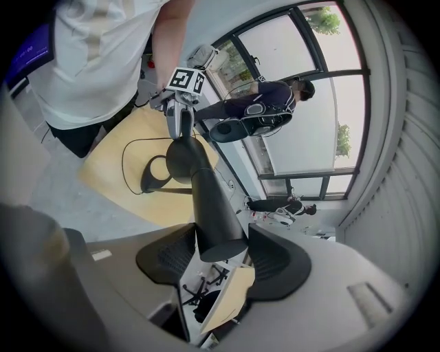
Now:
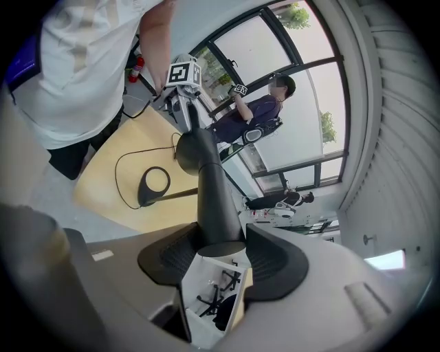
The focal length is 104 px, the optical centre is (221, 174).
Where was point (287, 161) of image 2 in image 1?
[296, 168]
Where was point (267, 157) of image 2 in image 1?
[276, 160]
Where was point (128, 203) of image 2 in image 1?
[131, 188]
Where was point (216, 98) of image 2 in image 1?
[234, 93]
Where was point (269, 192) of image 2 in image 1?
[272, 196]
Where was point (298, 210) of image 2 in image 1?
[297, 220]
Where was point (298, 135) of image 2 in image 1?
[312, 144]
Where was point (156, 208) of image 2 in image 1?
[157, 196]
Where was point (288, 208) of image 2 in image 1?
[288, 216]
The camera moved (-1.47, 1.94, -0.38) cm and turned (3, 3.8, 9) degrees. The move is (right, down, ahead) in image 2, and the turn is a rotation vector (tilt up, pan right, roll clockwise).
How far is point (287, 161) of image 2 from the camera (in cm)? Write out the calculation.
In image 1: (296, 168)
Lens distortion: too large to triangulate
Estimated depth ≈ 194.9 cm
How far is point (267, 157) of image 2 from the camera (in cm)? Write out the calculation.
In image 1: (276, 160)
Lens distortion: small
Without the rotation = (276, 160) rotated by (-3, -3.8, -9) degrees = (265, 158)
Parallax in x = 265 − 267 = -2 px, too small to triangulate
Estimated depth ≈ 202.1 cm
